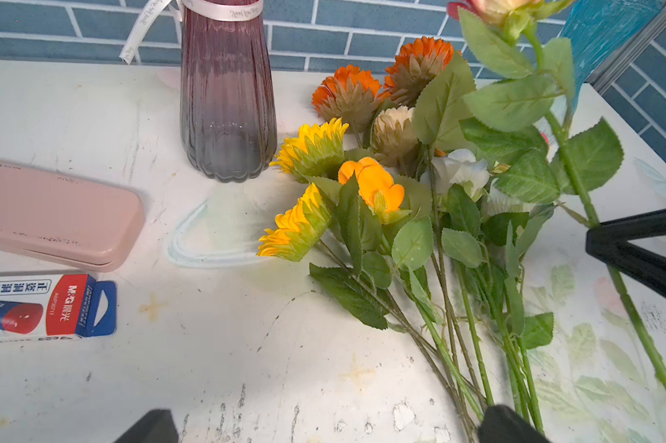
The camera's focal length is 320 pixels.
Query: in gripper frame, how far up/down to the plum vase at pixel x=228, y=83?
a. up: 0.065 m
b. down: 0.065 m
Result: a.
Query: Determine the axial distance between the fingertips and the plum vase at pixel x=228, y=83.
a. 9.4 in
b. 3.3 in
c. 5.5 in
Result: a.
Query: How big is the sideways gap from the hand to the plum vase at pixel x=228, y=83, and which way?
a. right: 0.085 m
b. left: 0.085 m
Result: b.
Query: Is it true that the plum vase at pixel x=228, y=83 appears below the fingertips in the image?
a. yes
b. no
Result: b.
